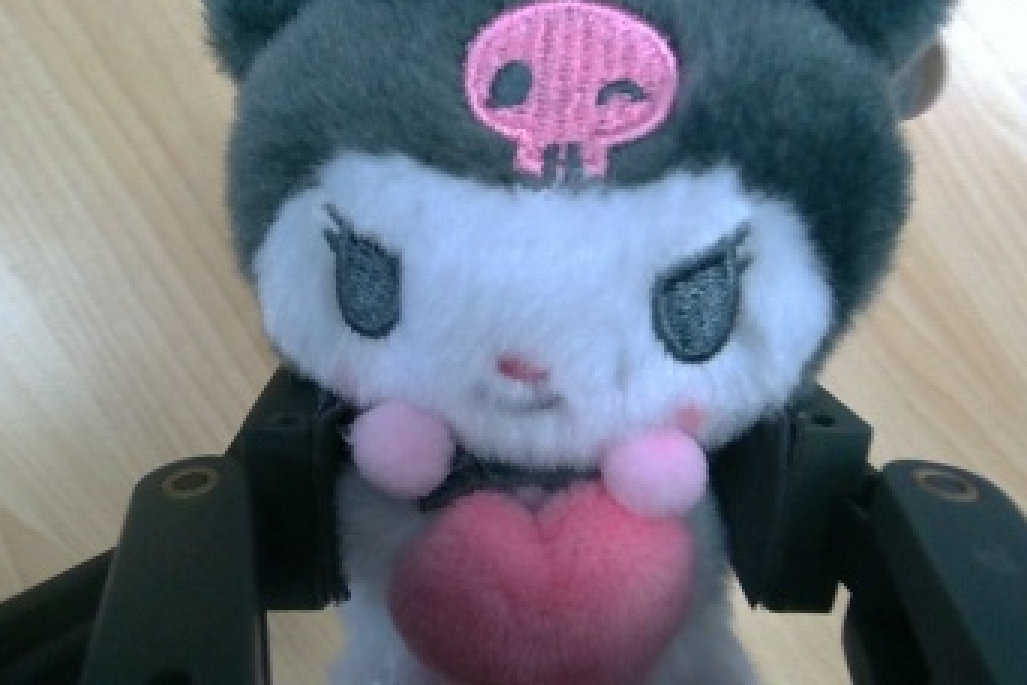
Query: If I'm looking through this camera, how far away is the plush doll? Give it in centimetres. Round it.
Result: 6
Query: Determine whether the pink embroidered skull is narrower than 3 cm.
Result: Yes.
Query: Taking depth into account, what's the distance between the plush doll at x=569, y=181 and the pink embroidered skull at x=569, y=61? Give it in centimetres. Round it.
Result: 1
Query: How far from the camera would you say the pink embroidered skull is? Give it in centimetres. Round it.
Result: 6
